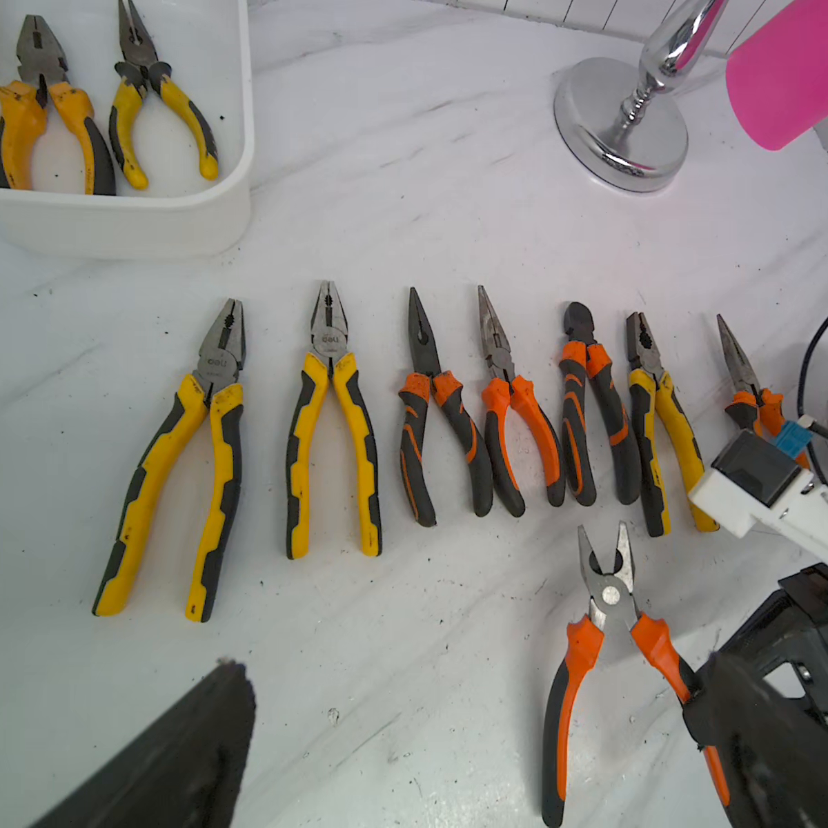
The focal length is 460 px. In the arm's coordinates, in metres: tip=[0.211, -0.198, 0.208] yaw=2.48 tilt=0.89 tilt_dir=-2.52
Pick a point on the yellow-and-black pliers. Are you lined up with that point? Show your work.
Yellow-and-black pliers: at (212, 389)
Going straight down, the gripper lands at: (354, 632)
Error right in the image ~ -0.094 m
Error up in the image ~ 0.124 m
Image right, in the arm's axes = (cos(yaw), sin(yaw)) = (cos(2.48), sin(2.48)) = (-0.789, 0.614)
Image up, in the arm's axes = (-sin(yaw), cos(yaw)) = (-0.614, -0.789)
Move = error right * image right + error up * image up = -0.094 * (-0.789, 0.614) + 0.124 * (-0.614, -0.789) = (-0.002, -0.156) m
Target = tip + move = (0.211, -0.198) + (-0.002, -0.156) = (0.209, -0.354) m
Distance to move = sqrt((-0.002)**2 + (-0.156)**2) = 0.156 m
Lined up (within 0.02 m)? 0.156 >= 0.02, so no
